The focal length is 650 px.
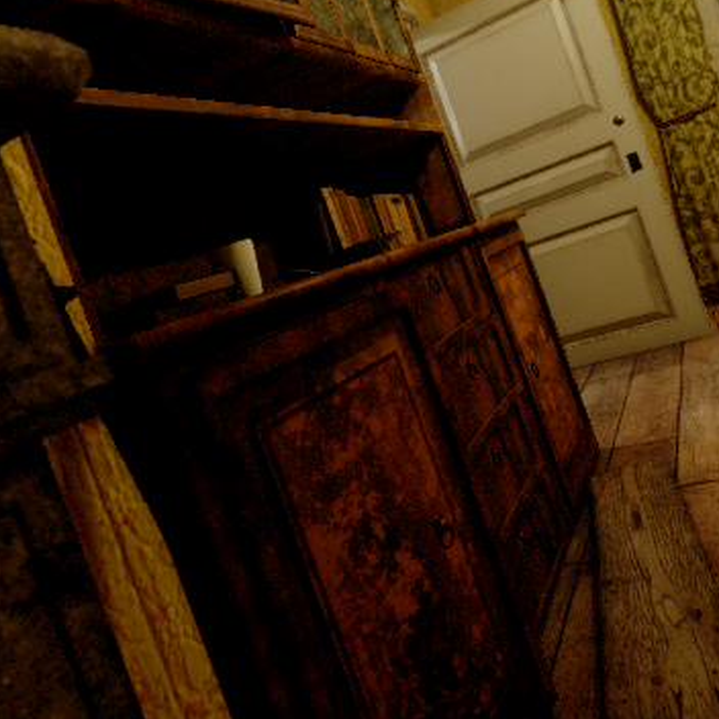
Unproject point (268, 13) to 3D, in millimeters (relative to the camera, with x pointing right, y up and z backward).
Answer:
(-204, 787, -1398)

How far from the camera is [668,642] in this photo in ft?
4.39

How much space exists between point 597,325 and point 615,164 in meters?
0.87

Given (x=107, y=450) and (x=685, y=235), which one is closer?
(x=107, y=450)

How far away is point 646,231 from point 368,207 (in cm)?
184

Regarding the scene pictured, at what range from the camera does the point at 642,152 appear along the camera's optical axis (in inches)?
122

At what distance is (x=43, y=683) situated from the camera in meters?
0.55

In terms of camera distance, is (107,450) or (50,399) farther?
(107,450)

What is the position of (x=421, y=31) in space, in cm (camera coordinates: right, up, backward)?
(35, 185, -343)

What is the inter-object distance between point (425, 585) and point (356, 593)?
166 mm

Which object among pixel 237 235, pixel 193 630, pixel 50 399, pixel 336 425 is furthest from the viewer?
pixel 237 235

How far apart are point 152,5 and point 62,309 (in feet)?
2.44

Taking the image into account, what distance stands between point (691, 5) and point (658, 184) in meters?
1.26

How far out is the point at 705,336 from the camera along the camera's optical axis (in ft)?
11.0

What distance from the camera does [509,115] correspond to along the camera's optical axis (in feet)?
11.0

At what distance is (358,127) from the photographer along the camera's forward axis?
1.79m

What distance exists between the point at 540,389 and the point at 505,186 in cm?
178

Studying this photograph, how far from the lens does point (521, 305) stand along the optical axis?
215 centimetres

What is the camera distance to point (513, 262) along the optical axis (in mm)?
2194

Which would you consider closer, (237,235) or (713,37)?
(237,235)

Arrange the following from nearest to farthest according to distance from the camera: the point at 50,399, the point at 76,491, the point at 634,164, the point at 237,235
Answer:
the point at 50,399, the point at 76,491, the point at 237,235, the point at 634,164

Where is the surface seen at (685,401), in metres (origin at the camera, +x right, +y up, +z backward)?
(1.32, -0.16, -2.60)

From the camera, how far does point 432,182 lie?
7.92ft
